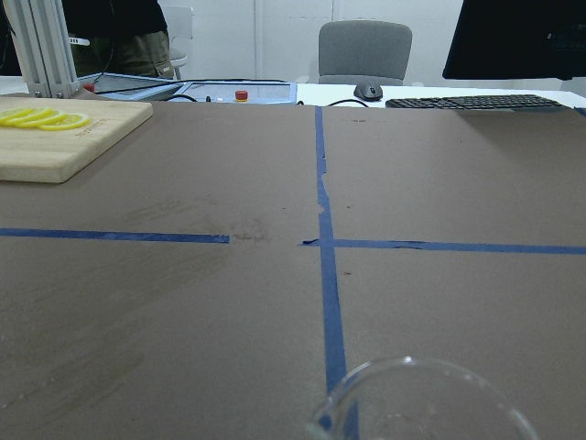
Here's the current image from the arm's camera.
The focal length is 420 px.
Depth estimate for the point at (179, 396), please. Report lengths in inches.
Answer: 7.6 inches.
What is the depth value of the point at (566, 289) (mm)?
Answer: 268 millimetres.
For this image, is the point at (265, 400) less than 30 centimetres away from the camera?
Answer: Yes.
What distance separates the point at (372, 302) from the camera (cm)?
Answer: 25.2 centimetres.
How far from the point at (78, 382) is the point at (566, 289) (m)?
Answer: 0.284 metres.
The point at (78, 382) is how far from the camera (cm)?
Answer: 19.7 centimetres.
